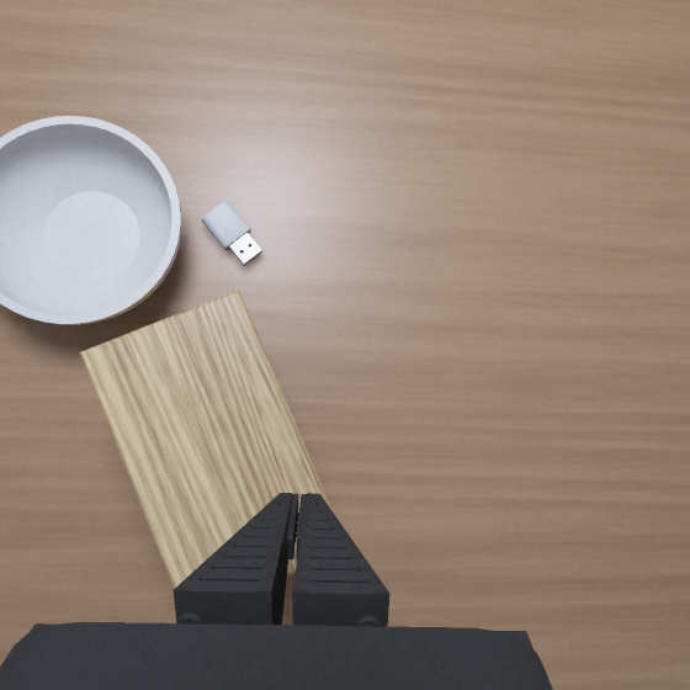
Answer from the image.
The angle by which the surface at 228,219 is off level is 1 degree.
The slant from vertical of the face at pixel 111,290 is 57 degrees.
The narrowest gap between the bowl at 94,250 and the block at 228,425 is 1.9cm.
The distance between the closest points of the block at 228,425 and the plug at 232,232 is 2.7cm.
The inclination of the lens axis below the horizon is 82 degrees.
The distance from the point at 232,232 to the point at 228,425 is 11.4cm.
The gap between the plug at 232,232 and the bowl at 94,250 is 1.5cm.
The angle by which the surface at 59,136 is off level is 75 degrees.
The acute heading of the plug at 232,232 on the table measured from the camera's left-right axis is 51 degrees.
